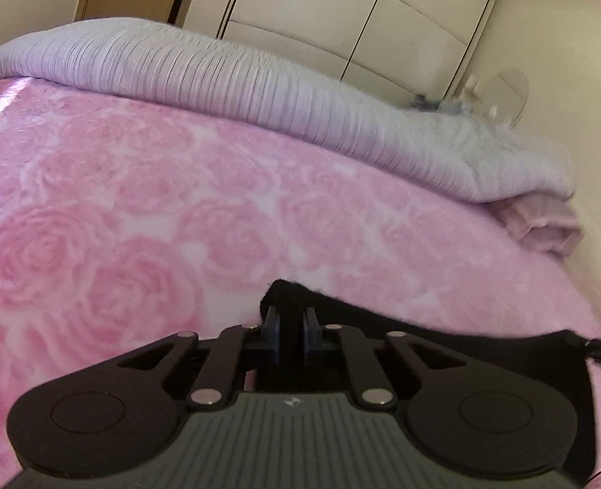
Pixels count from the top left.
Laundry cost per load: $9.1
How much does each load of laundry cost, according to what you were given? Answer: $9.1 per load
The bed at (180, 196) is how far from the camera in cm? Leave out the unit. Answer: 29.7
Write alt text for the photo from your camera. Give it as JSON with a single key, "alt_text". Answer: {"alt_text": "A robot gripper over a bed with a pink rose-patterned cover, with black fabric in front of it and a rolled pale quilt along the far side."}
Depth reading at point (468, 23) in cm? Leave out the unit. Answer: 149.6
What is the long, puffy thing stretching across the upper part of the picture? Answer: It's a pale, ribbed quilt bunched up into a long roll.
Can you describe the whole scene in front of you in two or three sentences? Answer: I'm looking across a bed covered with a pink and white rose-patterned sheet, with a piece of black fabric lying near my gripper. A pale, ribbed quilt is bunched into a long roll along the far side of the bed. Behind it are light-coloured panels and a plain wall.
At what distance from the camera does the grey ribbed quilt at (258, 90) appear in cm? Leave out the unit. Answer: 50.6
